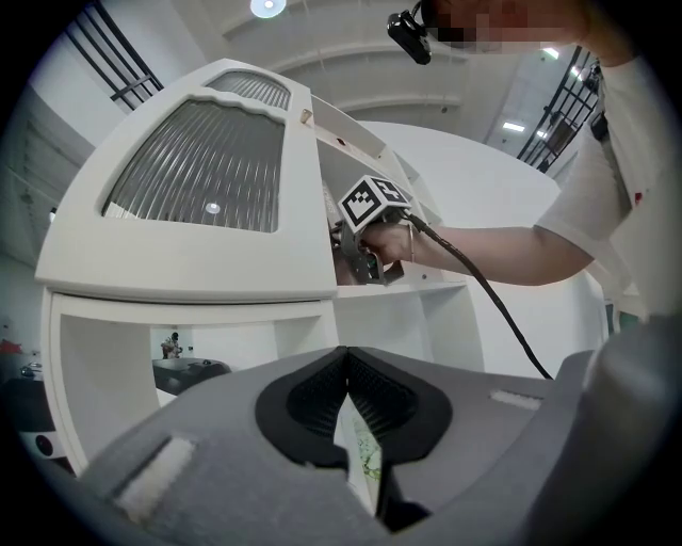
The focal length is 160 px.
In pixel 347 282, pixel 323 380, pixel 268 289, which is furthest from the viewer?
pixel 347 282

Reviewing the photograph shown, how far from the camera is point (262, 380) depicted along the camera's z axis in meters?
0.064

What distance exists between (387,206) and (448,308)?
679 millimetres

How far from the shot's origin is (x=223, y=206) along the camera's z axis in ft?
0.419

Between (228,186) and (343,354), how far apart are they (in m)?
0.190

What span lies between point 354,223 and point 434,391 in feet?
0.722

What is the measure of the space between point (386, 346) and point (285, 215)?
0.782m

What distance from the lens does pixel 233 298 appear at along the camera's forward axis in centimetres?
11.1

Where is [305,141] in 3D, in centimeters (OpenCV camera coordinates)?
(-6.1, -21.3, 21.9)

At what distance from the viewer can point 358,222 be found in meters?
0.230

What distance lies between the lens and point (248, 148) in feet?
0.535

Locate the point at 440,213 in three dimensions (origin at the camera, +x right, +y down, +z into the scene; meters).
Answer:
(0.523, -0.303, 0.753)

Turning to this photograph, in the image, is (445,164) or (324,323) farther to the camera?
(445,164)

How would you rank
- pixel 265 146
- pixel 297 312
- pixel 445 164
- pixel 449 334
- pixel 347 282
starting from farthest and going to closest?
1. pixel 445 164
2. pixel 449 334
3. pixel 347 282
4. pixel 265 146
5. pixel 297 312

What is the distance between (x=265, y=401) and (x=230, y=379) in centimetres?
2.8

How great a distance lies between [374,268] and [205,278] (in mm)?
226

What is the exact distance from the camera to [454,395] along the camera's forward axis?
0.048 metres

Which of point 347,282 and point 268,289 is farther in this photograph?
point 347,282

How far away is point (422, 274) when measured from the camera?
1.543ft

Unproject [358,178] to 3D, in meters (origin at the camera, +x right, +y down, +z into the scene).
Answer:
(0.044, -0.249, 0.399)

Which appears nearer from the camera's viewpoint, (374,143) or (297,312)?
(297,312)

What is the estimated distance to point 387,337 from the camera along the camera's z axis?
75.6cm

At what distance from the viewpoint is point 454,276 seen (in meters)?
0.623
